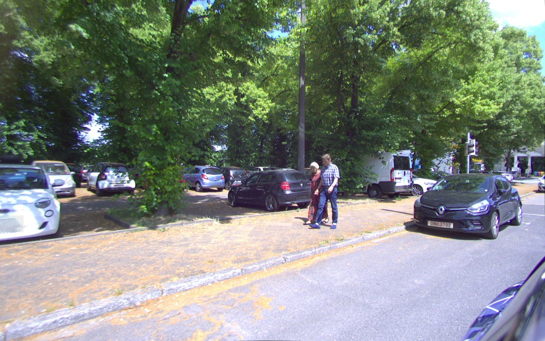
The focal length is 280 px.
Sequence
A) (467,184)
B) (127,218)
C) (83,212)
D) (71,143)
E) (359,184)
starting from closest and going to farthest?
1. (127,218)
2. (467,184)
3. (83,212)
4. (359,184)
5. (71,143)

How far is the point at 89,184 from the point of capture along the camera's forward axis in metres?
15.1

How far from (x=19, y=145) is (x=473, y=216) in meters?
29.5

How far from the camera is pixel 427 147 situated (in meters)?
17.8

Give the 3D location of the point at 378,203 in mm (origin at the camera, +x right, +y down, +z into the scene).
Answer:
(4475, 1421, 11526)

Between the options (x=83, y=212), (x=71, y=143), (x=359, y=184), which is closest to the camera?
(x=83, y=212)

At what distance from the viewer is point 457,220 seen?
6439mm

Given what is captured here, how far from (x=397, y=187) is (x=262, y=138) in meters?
27.0

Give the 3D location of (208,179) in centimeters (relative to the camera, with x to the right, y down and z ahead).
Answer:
(-354, 69, 1650)

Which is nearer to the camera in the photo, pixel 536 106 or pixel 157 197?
pixel 157 197

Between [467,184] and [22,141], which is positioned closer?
[467,184]

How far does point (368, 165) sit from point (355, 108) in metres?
2.95

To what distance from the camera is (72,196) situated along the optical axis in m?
13.0

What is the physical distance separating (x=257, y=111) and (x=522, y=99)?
18.2 m

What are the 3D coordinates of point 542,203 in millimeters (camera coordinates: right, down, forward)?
(12982, 1632, 13357)

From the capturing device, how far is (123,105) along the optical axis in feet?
23.6

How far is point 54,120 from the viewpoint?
2995 cm

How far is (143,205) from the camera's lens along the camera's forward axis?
23.2 ft

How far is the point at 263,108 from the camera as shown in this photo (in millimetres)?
19489

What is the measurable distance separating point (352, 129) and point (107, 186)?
11.8m

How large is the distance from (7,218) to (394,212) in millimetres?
9841

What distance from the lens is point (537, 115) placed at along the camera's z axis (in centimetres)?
2777

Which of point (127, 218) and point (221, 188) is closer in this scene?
point (127, 218)
